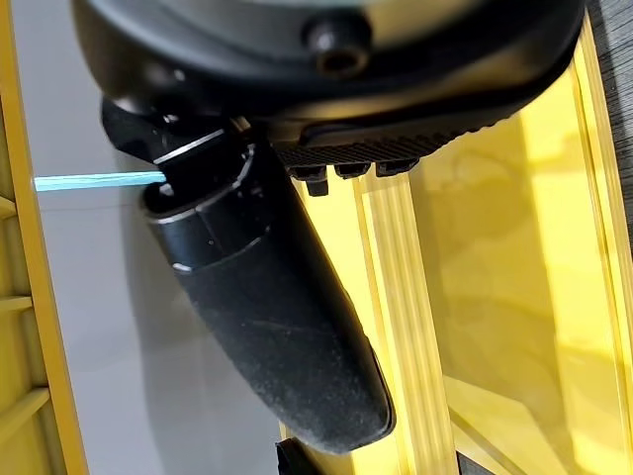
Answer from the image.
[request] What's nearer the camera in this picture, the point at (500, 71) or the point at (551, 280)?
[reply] The point at (500, 71), it seems.
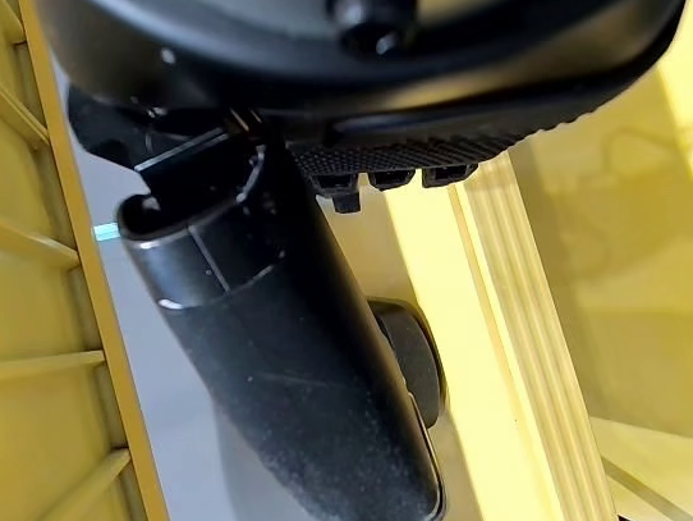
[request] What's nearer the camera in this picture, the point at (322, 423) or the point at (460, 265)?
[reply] The point at (322, 423), it seems.
